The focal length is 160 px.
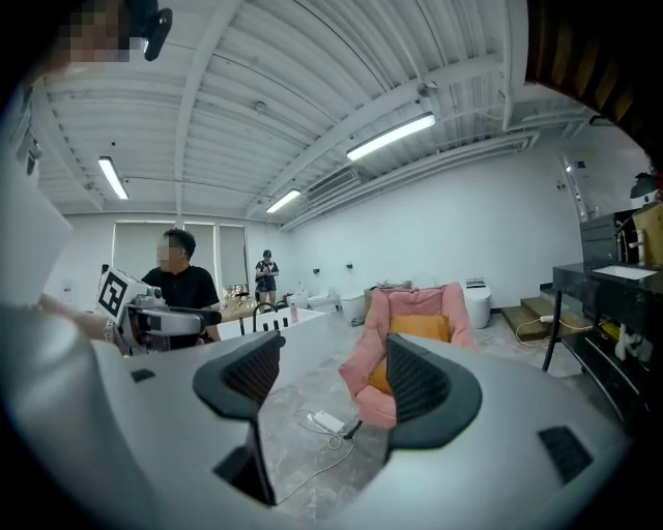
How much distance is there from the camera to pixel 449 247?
86.56 inches

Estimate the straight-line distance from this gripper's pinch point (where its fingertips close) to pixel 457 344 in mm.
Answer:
884

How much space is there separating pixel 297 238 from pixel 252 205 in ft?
5.83

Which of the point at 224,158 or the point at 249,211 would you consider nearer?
the point at 224,158

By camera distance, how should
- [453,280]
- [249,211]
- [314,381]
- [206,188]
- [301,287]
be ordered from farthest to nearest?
1. [301,287]
2. [249,211]
3. [206,188]
4. [453,280]
5. [314,381]

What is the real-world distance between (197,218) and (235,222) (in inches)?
40.49

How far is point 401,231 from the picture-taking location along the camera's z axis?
275.9cm

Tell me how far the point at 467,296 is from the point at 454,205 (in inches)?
57.92

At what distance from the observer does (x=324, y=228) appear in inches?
161.59

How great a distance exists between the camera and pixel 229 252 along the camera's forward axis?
374.6 cm

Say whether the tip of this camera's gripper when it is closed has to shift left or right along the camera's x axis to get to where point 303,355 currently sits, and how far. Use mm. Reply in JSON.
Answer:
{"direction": "left", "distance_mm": 277}

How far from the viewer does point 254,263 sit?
414.6 centimetres

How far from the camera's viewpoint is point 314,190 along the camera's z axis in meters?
3.13

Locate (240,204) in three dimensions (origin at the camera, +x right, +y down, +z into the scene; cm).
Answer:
(-228.9, -137.1, 351.0)

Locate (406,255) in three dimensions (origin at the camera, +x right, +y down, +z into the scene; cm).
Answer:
(136.1, -6.7, 269.5)

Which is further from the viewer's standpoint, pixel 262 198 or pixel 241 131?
pixel 262 198

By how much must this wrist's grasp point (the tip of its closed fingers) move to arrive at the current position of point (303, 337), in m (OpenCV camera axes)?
(-0.276, 0.724, 1.321)

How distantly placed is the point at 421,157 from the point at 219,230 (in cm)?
489.4

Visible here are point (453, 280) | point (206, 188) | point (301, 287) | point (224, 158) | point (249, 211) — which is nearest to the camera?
point (224, 158)

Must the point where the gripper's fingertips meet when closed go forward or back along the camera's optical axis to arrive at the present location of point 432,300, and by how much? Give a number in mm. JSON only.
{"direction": "forward", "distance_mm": 817}

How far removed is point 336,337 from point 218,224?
397.3 centimetres

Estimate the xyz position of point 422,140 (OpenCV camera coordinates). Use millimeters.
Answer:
(1419, -1868, 1912)

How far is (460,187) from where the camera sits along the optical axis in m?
2.02

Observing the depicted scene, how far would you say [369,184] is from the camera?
2.69 metres

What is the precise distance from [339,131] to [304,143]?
1.890 feet

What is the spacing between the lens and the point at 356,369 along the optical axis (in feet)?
2.15

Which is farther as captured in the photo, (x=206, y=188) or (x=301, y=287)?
(x=301, y=287)
